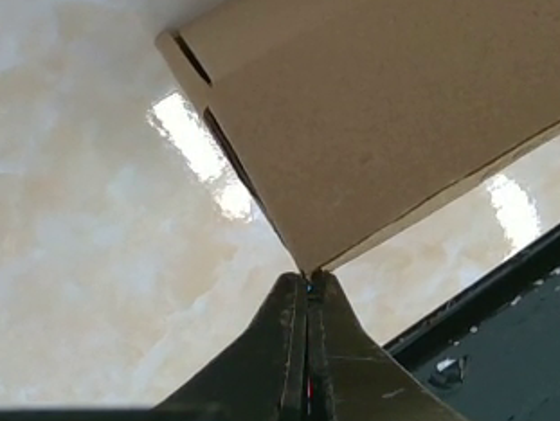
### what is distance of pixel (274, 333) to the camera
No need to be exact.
0.11 m

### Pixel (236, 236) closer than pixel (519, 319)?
Yes

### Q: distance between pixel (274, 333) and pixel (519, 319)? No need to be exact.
0.24 m

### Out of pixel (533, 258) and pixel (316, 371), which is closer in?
Pixel (316, 371)

